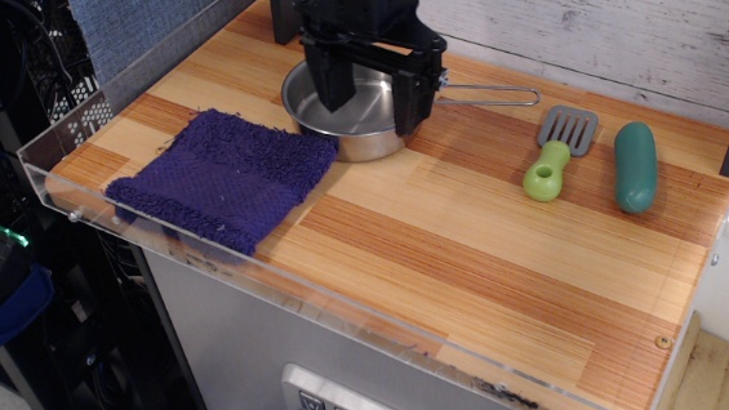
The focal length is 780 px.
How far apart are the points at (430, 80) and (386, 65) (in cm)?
3.0
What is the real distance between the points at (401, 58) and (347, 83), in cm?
6.2
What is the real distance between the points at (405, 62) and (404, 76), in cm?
0.9
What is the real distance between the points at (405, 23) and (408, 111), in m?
0.049
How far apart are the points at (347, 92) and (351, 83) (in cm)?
0.6
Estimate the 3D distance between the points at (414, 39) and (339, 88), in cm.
8.2
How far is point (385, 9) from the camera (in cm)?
43.2
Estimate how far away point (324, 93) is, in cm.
48.7
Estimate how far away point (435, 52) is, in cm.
42.5
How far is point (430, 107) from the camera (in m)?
0.476
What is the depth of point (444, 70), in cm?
44.1
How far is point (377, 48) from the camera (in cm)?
45.9
